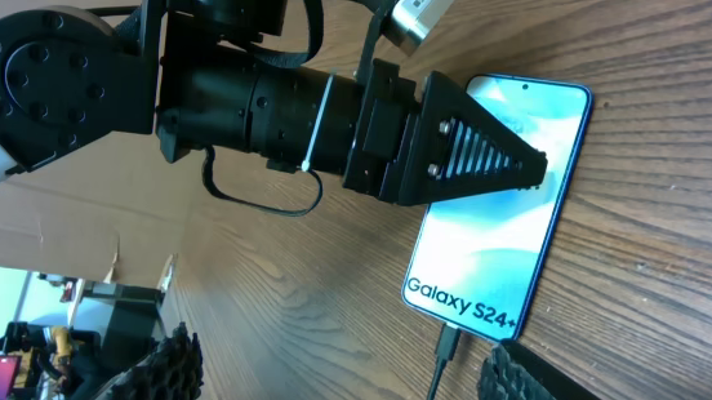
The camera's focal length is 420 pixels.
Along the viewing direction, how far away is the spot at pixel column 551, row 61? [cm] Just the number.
27.8
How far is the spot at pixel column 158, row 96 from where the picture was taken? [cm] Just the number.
21.4
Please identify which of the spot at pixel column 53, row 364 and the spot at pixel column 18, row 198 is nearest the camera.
spot at pixel column 18, row 198
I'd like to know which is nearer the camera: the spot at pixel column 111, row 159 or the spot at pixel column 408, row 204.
spot at pixel column 408, row 204
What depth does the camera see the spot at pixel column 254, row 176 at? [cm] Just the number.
64.0
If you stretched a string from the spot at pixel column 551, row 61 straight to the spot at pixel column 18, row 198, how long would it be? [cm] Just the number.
85.5
